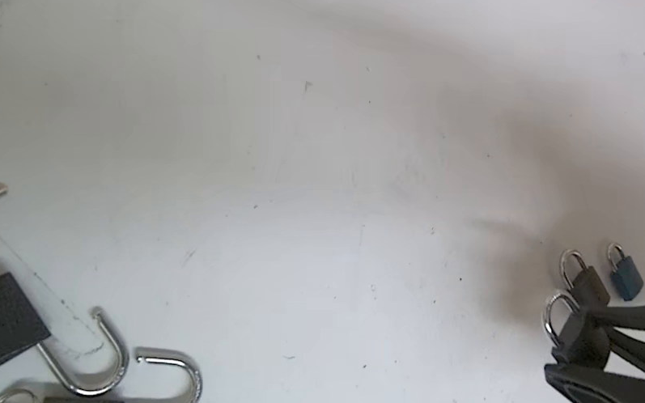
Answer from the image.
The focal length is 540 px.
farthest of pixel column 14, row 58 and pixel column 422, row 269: pixel column 422, row 269
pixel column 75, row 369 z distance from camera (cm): 24.9
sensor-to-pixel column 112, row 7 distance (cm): 28.6
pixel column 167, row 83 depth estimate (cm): 28.8
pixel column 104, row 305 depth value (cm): 25.8
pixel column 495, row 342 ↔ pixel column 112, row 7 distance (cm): 27.1
